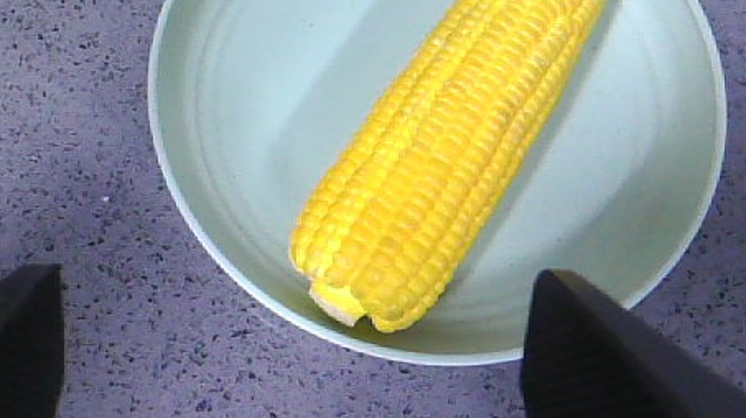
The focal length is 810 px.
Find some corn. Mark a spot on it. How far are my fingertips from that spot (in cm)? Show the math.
Where the fingertips would meet: at (303, 322), depth ≈ 12.0 cm
Corn: at (397, 211), depth ≈ 24.2 cm
Ahead = object depth − fingertip depth = 24.2 − 12.0 = 12.2 cm
Right of the fingertips ≈ 2.8 cm
Down from the fingertips ≈ -0.3 cm
Total distance = √(ahead² + right² + down²) = √(12.2² + 2.8² + (-0.3)²) = 12.5 cm
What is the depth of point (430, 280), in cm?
24.3
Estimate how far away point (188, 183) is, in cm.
27.3
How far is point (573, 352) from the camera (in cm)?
10.3
